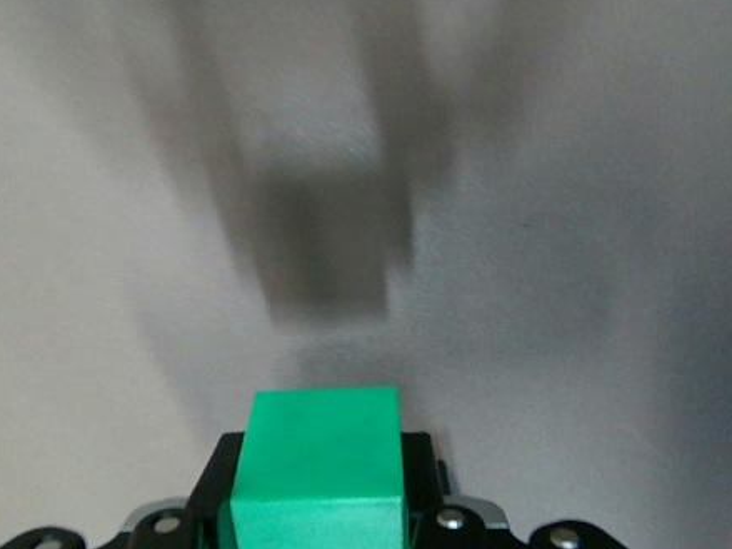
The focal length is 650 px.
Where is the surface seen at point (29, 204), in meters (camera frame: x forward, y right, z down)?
(0.174, -0.091, -0.019)

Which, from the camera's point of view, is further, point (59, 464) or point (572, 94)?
point (59, 464)

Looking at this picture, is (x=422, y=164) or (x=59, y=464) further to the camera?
(x=59, y=464)

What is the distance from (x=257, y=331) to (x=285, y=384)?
0.024 metres

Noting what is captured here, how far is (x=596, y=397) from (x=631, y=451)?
0.034 m

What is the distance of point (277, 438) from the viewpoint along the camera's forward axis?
14.3 cm

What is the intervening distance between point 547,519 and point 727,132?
166 mm

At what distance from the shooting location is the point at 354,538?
13.1 centimetres

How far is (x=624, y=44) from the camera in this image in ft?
0.513

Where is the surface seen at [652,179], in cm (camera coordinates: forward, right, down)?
(17.9, 8.0, -2.7)

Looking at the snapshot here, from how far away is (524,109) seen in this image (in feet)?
0.542

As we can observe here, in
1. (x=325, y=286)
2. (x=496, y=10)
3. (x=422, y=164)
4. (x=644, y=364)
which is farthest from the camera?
(x=644, y=364)

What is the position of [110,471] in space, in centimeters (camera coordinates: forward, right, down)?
(23.5, -9.1, 7.0)

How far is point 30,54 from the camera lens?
0.151 meters

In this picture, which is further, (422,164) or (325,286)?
(325,286)

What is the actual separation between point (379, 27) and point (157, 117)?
0.198 ft

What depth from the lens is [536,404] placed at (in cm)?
22.7

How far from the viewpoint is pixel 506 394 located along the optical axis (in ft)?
0.733

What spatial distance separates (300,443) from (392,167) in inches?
2.96

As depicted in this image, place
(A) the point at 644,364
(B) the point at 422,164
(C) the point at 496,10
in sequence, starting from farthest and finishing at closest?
(A) the point at 644,364
(B) the point at 422,164
(C) the point at 496,10

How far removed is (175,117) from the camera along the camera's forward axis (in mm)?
162

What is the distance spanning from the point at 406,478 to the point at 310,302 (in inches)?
2.84

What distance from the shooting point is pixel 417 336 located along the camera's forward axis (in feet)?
0.679
